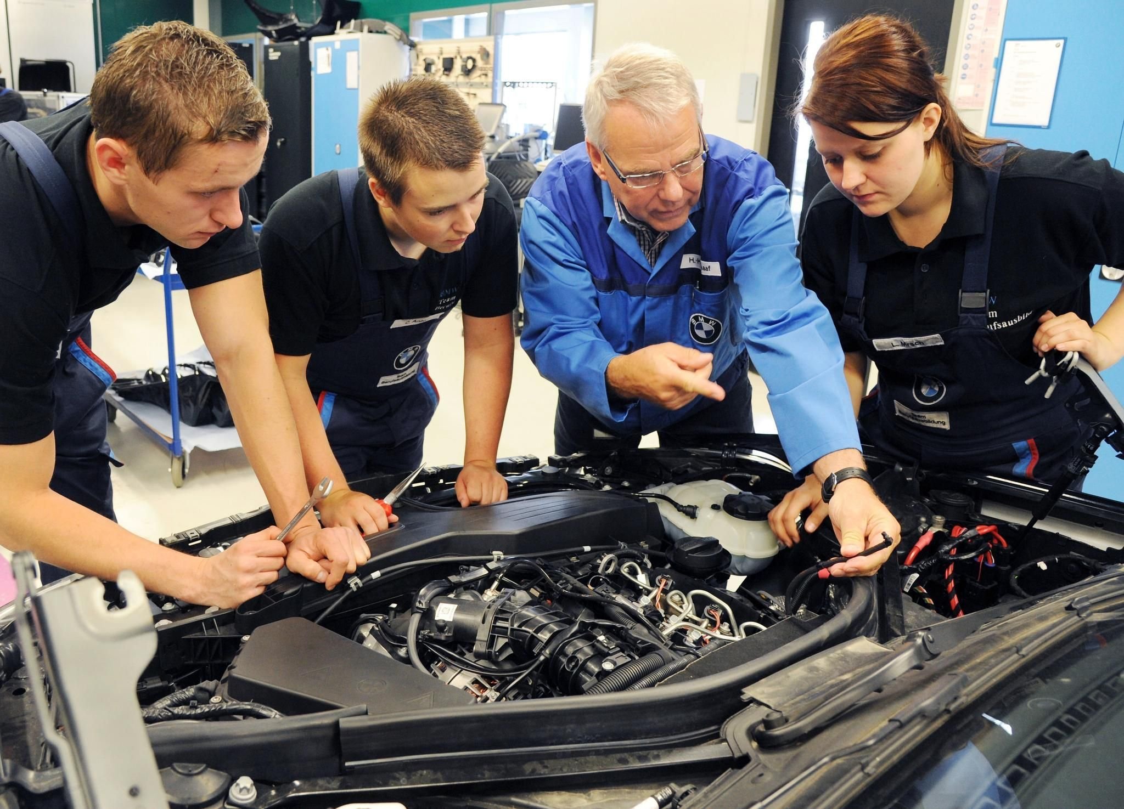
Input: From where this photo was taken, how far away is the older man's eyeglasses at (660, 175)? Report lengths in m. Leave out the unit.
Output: 1.59
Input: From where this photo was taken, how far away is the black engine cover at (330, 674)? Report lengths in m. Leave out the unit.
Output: 1.24
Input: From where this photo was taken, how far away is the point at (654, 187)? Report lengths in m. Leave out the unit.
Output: 1.61
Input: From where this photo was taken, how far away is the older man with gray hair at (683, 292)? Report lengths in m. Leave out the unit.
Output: 1.80
